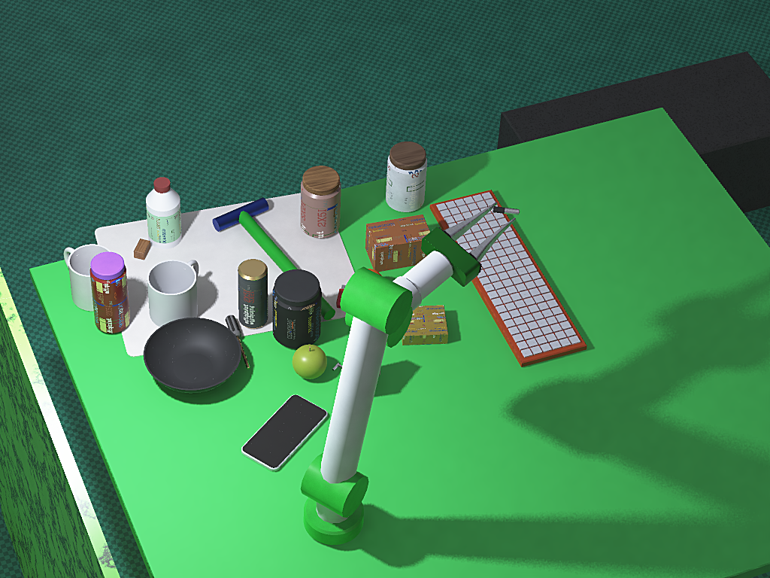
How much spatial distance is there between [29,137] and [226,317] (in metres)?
1.573

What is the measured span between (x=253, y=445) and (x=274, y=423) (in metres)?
0.060

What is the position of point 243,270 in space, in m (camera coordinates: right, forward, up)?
(-0.251, 3.421, 0.033)

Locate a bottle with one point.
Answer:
(163, 215)

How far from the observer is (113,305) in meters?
3.426

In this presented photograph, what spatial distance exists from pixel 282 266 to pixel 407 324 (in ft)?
1.615

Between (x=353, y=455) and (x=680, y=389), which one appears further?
(x=680, y=389)

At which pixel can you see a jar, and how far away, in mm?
(320, 202), 3599 mm

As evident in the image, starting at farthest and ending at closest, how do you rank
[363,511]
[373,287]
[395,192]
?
[395,192], [363,511], [373,287]

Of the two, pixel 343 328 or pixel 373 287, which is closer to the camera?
pixel 373 287

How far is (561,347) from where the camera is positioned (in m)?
3.490

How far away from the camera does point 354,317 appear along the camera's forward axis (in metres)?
2.956

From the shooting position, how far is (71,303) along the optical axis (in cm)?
353.5

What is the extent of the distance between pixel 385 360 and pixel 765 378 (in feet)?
2.245

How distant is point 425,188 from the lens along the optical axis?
3.786m

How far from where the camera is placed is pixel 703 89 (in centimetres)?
472.7

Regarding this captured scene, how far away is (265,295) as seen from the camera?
3.460m

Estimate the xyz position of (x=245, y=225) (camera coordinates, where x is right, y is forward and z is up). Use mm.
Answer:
(-264, 3664, 120)

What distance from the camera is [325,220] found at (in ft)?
11.929
